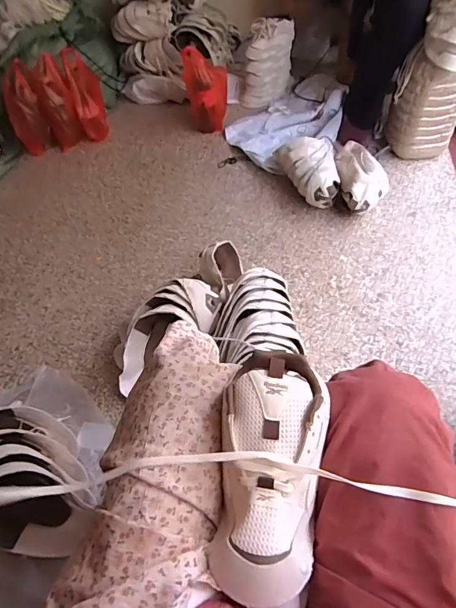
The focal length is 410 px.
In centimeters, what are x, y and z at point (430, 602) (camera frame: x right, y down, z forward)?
(16.2, 24.0, 32.7)

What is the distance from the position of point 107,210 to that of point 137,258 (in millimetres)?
251

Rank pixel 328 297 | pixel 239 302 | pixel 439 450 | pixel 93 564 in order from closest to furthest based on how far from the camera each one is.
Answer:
1. pixel 93 564
2. pixel 439 450
3. pixel 239 302
4. pixel 328 297

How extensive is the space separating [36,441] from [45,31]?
1516mm

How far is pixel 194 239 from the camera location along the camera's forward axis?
119.7 centimetres

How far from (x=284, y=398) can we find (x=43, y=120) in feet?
4.948

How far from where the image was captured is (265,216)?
1239 millimetres

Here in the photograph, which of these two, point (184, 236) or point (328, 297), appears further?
point (184, 236)

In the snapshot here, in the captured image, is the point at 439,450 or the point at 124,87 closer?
the point at 439,450

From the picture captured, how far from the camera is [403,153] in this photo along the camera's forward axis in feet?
4.352

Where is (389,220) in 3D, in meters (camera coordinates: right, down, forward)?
(0.463, -0.239, 1.171)

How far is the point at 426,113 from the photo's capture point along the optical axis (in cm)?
121.1

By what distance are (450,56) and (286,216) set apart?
0.574 metres

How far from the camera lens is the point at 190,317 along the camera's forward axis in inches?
35.66

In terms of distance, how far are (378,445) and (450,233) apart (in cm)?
92.1

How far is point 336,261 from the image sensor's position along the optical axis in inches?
43.39

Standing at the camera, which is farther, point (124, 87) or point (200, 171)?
point (124, 87)

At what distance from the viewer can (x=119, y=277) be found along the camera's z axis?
1141 millimetres

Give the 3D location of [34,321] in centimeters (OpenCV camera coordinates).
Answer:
(-50.8, 4.6, 107.2)

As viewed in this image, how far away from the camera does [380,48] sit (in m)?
1.232

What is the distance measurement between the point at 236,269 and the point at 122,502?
2.502ft

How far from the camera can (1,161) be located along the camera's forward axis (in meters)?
1.505

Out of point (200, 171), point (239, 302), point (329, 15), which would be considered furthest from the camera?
point (329, 15)
